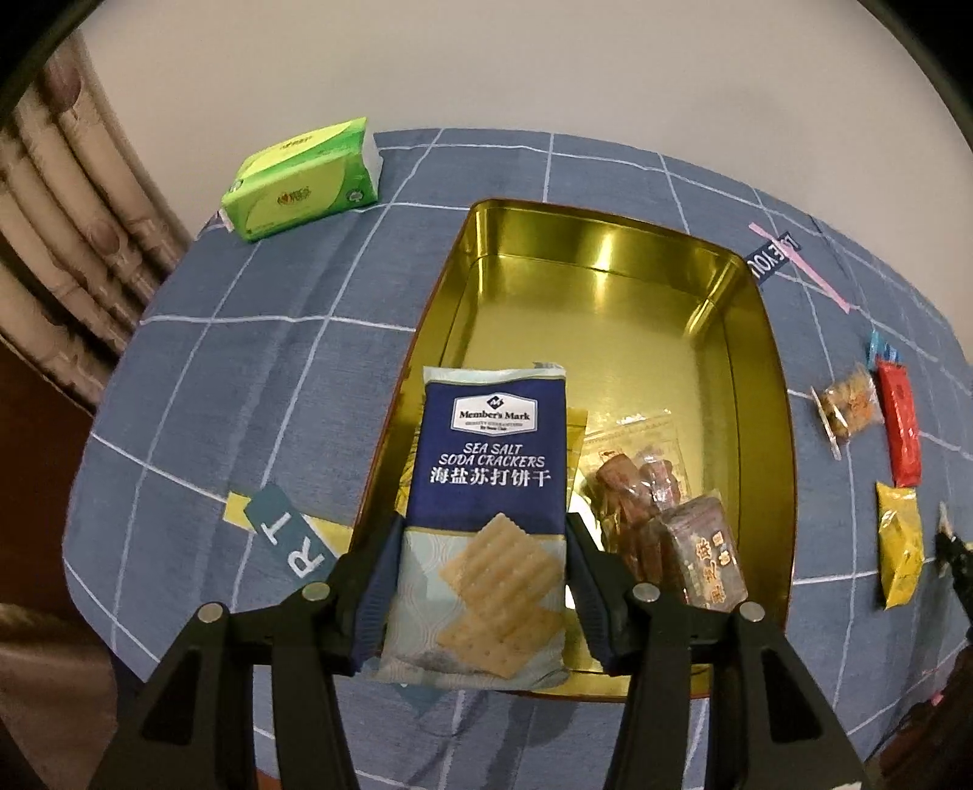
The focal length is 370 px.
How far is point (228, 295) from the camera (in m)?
0.245
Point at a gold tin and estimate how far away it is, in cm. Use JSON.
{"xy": [654, 319], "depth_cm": 21.0}
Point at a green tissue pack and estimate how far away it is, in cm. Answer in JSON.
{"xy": [315, 174], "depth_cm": 22.9}
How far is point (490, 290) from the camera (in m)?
0.221
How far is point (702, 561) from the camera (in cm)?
11.3
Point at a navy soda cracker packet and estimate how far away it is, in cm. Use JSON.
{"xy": [478, 607], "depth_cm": 9.8}
